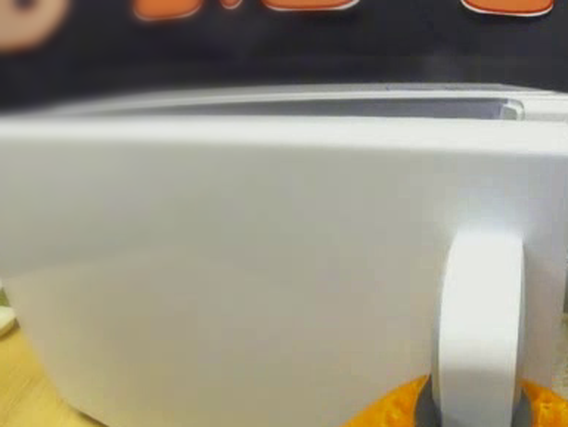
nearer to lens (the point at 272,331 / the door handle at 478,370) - The door handle at 478,370
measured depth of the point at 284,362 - 17.3 centimeters
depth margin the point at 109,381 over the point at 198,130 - 8.5 centimeters
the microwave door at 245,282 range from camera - 16.5 centimeters
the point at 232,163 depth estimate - 15.0 centimeters
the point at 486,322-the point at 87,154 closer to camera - The point at 486,322
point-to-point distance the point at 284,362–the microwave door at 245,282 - 3.8 centimeters
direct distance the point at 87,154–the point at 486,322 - 15.8 centimeters
